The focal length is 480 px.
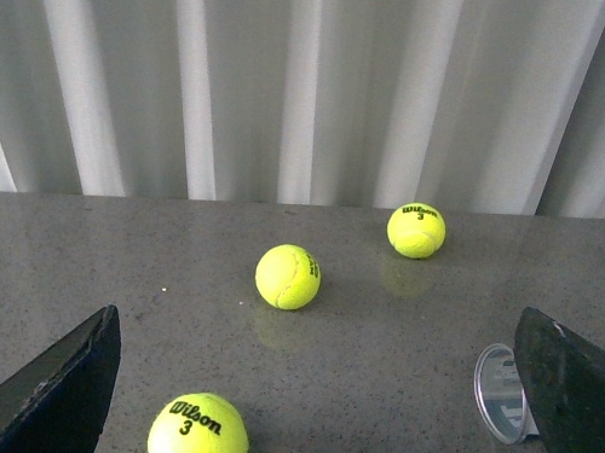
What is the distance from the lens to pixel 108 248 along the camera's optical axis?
571 mm

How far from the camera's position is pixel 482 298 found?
22.06 inches

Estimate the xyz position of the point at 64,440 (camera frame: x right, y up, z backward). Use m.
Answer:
(-0.039, -0.035, -0.075)

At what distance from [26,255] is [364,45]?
484mm

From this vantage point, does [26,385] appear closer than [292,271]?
Yes

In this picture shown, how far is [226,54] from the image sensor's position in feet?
1.93

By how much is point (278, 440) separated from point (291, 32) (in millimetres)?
455

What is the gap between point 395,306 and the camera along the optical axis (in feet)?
1.75

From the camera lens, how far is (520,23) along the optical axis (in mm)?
606

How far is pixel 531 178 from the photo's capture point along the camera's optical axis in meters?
0.70

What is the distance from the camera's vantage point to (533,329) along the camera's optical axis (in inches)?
3.83

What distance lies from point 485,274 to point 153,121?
480 millimetres

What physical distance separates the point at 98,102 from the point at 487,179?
0.55 m

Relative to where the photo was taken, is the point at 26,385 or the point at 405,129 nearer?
the point at 26,385

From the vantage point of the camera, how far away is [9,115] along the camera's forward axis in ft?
2.01

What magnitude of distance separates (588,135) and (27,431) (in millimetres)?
774

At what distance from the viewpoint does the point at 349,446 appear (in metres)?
0.38

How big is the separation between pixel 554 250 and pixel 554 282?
0.259 ft

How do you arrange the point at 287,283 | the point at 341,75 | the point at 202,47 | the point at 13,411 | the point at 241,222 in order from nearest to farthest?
the point at 13,411 < the point at 287,283 < the point at 202,47 < the point at 341,75 < the point at 241,222

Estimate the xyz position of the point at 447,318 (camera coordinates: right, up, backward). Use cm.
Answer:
(15.3, -9.8, -52.4)

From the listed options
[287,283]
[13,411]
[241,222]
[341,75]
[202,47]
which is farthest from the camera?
[241,222]

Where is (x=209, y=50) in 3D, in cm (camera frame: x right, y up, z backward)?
(-11.1, 21.1, -56.9)

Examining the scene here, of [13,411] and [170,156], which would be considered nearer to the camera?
[13,411]
